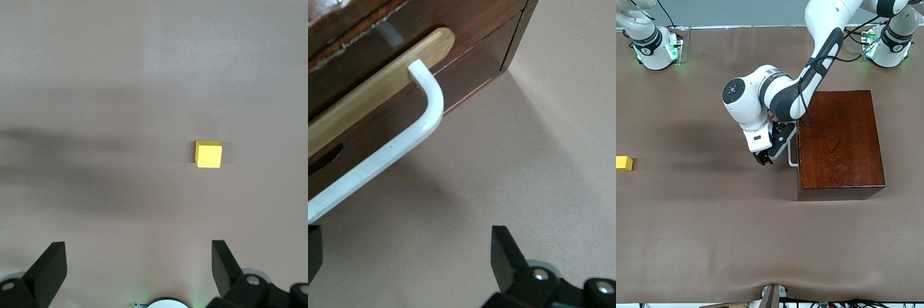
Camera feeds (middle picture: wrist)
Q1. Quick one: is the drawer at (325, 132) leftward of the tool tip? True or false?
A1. true

